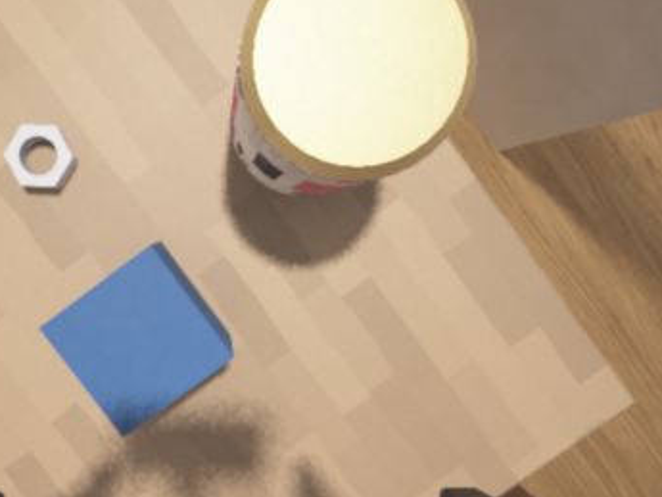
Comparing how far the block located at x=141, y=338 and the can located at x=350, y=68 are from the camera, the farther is the block.
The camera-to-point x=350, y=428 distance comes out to 329 mm.
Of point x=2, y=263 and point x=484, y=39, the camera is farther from point x=484, y=39.
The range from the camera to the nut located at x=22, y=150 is 290 mm.
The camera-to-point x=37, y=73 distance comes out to 299 mm.
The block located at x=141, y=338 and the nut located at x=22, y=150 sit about 104 mm from each other.
